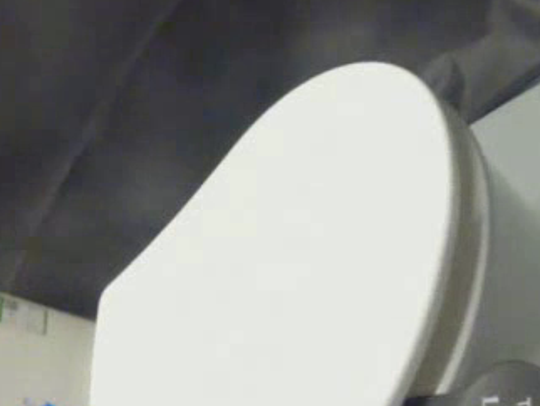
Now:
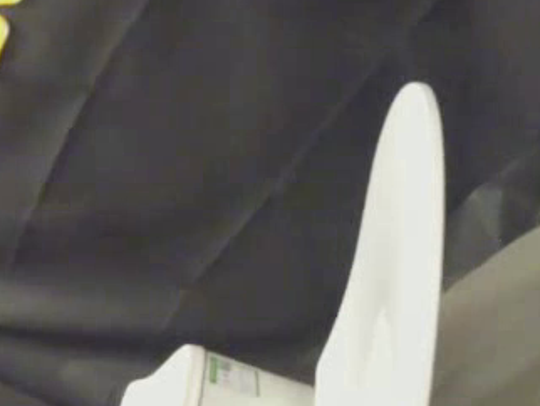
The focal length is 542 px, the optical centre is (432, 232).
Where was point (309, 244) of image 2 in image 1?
[133, 191]
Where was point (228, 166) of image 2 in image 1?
[47, 117]
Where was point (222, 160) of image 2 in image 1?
[40, 111]
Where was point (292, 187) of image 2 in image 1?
[108, 132]
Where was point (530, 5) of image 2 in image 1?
out of view
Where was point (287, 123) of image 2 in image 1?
[97, 66]
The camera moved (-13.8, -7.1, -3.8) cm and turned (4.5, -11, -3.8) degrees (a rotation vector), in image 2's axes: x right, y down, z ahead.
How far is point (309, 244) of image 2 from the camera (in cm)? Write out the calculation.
Match in image 1: (133, 191)
Lens distortion: too large to triangulate
Depth ≈ 106.1 cm
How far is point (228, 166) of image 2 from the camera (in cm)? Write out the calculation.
Match in image 1: (47, 117)
Lens distortion: too large to triangulate
Depth ≈ 91.1 cm
